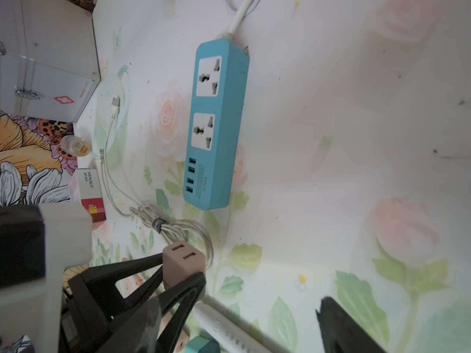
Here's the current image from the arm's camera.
If the end effector travels 29 cm straight along where it's pointed, does it stop short of the blue power strip at (222,63)? True or false?

false

left/right distance from the fingertips to the blue power strip at (222,63)
[centimetres] Roughly is fine.

left: 2 cm

